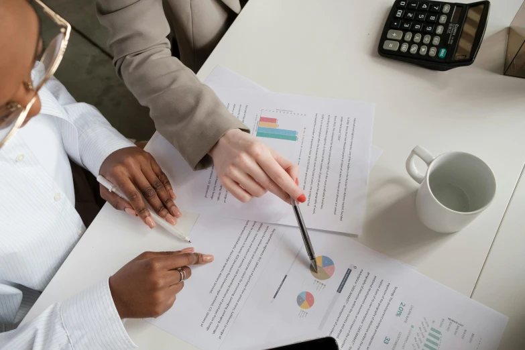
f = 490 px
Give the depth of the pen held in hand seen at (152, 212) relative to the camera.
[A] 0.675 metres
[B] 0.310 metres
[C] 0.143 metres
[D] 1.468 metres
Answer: [A] 0.675 metres
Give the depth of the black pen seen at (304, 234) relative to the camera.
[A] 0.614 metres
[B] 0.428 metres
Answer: [A] 0.614 metres
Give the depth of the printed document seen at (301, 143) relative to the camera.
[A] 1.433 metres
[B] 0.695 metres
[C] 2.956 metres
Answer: [B] 0.695 metres
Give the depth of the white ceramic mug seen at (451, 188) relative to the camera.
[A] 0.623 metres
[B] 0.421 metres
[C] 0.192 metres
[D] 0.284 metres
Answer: [A] 0.623 metres
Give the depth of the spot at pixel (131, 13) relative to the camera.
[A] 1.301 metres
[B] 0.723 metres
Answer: [B] 0.723 metres
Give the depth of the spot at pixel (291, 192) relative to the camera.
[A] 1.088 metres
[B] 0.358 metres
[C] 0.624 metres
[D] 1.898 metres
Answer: [C] 0.624 metres
